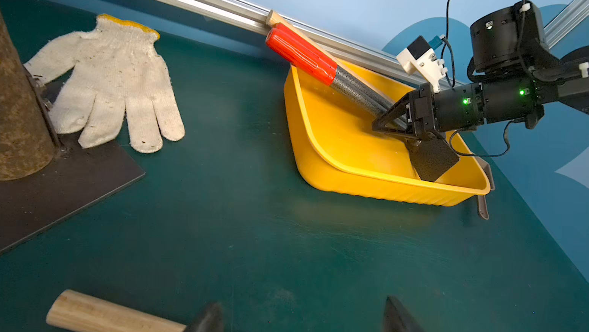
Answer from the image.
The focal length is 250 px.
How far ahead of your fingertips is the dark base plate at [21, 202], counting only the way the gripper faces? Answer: It's 10.1 cm.
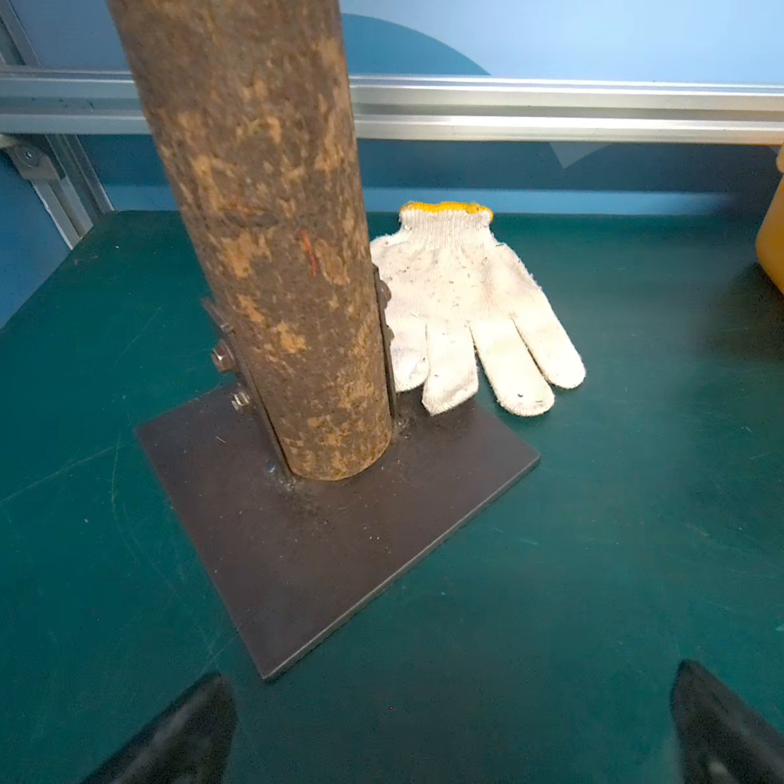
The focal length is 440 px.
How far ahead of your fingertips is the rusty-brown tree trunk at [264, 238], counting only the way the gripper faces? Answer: It's 6.0 cm.
